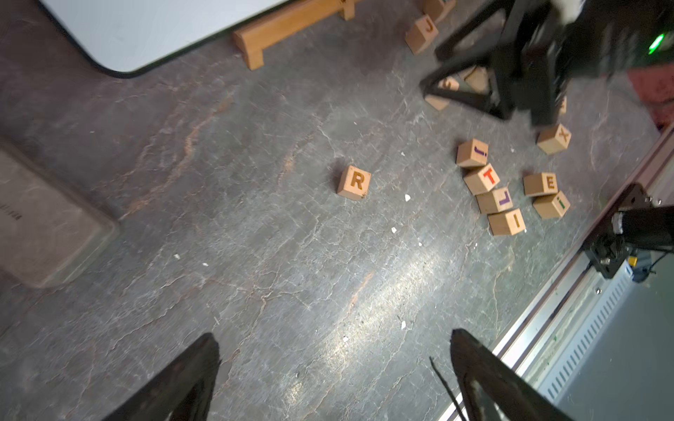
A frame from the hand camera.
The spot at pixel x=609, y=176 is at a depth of 45 centimetres.
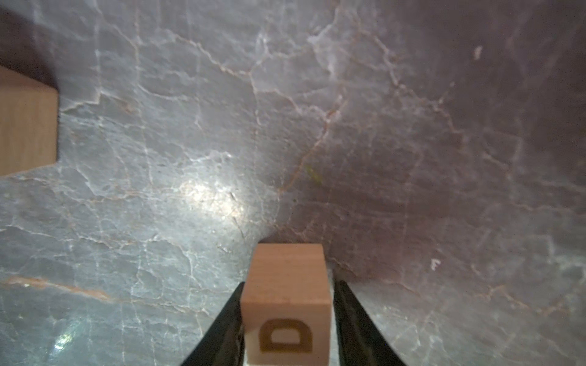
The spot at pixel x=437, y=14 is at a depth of 7 centimetres.
